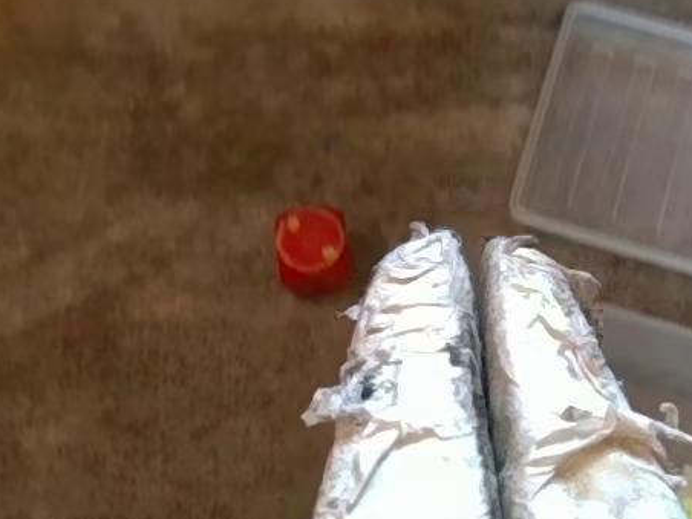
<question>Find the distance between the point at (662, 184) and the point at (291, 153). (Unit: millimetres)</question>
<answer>It's about 270 millimetres.</answer>
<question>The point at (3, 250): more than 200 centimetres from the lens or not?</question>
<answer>No.</answer>
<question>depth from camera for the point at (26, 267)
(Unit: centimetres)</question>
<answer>That's 71.8 centimetres.</answer>
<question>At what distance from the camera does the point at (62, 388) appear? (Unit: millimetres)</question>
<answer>Its depth is about 690 millimetres.</answer>
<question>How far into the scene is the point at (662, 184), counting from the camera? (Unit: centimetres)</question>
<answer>Approximately 70.9 centimetres.</answer>
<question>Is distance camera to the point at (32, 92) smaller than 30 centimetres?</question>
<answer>No.</answer>
